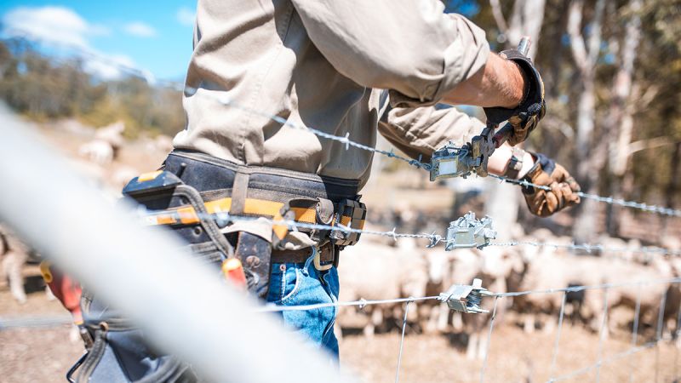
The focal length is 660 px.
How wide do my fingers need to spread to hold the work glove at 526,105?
That'd be about 10.2 cm.
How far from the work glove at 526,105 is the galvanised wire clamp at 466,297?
Somewhere around 34.3 cm.
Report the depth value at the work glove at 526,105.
Depth: 108.9 cm.
